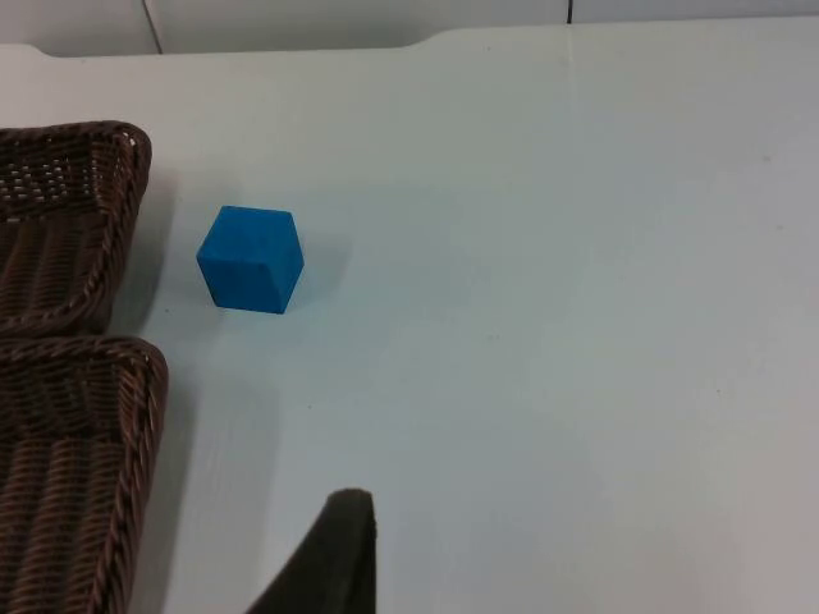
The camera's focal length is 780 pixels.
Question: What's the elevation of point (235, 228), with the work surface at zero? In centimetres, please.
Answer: 4.8 cm

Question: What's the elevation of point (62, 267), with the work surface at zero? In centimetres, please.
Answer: 1.6 cm

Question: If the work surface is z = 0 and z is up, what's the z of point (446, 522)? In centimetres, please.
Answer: 0.0 cm

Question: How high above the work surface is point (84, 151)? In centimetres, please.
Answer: 5.6 cm

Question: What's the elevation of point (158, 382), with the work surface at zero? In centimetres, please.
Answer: 6.4 cm

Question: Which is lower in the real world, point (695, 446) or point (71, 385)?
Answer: Point (695, 446)

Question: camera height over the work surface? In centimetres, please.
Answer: 38.6 cm

